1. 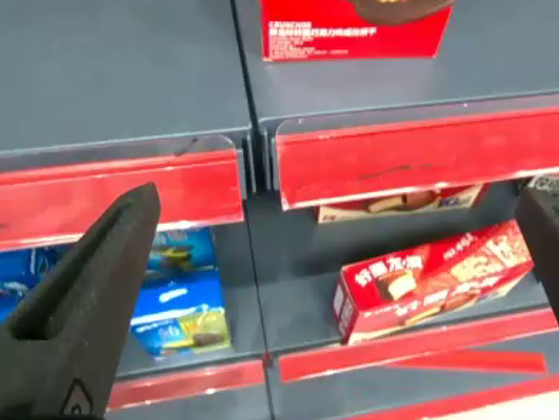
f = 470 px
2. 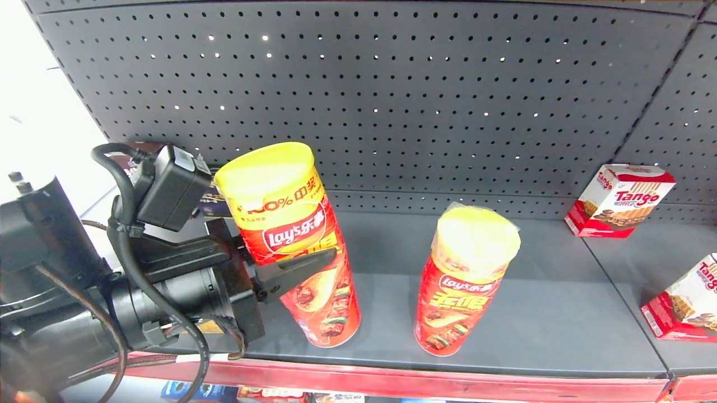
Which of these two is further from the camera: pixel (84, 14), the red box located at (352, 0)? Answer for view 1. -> pixel (84, 14)
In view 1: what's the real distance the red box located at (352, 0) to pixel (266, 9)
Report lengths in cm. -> 4.2
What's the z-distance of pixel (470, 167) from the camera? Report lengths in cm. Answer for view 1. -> 25.8
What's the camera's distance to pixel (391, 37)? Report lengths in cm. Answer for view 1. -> 24.9
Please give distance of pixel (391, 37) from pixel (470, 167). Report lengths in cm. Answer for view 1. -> 8.4
